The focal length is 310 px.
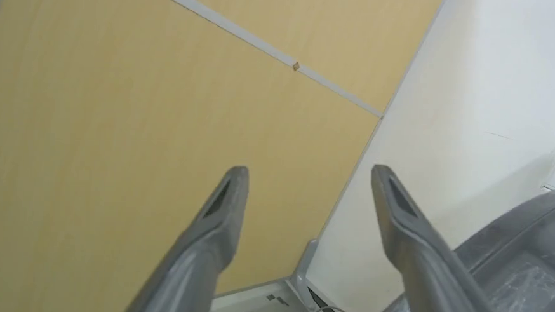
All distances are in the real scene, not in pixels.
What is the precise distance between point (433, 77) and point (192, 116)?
2.773 ft

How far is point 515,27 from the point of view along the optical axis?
0.88m

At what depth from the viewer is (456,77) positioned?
3.269 ft

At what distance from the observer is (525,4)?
2.856 ft

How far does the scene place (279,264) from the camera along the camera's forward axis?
3.735ft

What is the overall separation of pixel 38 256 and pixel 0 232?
0.08 meters

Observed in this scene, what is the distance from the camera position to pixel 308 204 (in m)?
1.09

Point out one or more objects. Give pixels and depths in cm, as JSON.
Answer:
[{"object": "yellow wall panel", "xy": [134, 127], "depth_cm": 58.7}]

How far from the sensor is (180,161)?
68.2 centimetres

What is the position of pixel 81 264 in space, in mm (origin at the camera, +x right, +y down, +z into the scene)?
(-383, 213, 644)

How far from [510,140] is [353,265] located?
27.13 inches

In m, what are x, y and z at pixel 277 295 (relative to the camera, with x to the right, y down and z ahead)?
(-0.003, 0.538, 1.202)

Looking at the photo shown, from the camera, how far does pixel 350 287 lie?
1.14 meters

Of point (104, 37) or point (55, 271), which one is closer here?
point (104, 37)

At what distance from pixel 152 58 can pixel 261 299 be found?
3.034ft

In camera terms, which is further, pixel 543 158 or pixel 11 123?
pixel 543 158

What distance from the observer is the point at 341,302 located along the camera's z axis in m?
1.16

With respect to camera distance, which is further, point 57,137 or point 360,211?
point 360,211
